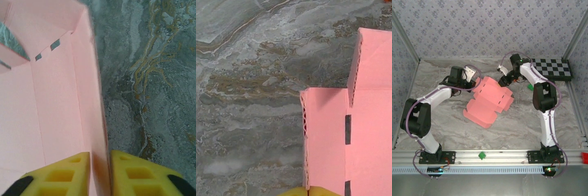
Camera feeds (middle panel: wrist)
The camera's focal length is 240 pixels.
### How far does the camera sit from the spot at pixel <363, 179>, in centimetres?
16.3 centimetres.

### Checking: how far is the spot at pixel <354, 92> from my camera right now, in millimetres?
160 millimetres.

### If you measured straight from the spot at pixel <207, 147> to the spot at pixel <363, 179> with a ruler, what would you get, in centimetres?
14.2 centimetres.

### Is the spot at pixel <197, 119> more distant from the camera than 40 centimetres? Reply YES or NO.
NO.

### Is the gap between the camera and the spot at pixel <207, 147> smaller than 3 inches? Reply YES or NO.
NO.

